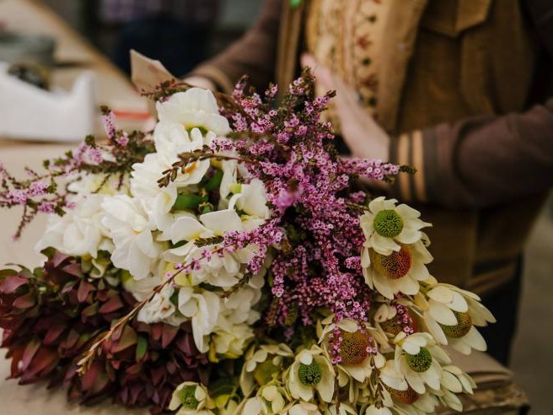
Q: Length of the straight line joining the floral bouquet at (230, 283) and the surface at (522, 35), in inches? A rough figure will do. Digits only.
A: 17
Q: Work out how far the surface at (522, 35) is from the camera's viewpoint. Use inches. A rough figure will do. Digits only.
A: 37
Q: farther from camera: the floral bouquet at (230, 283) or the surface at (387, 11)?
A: surface at (387, 11)
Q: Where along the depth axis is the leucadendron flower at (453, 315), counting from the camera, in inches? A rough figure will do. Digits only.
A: 28
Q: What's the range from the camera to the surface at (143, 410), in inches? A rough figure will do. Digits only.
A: 32
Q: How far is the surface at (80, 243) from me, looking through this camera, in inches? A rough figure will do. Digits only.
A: 31
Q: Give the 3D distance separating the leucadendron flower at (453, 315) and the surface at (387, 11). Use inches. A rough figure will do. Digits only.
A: 16
